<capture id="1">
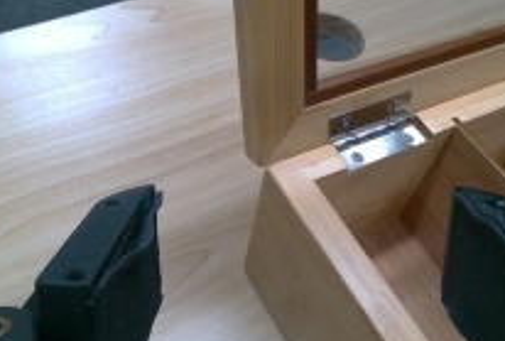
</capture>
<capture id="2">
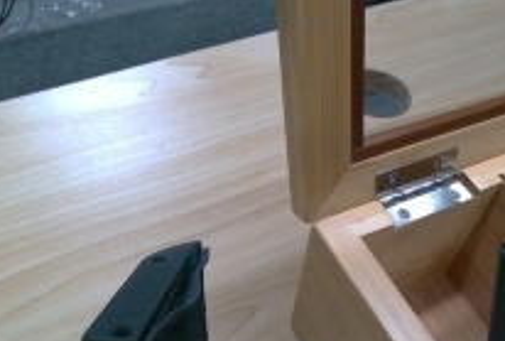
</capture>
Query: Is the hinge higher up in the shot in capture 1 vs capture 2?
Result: yes
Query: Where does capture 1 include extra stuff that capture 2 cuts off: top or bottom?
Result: bottom
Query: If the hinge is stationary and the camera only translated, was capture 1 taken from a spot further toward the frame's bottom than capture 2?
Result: yes
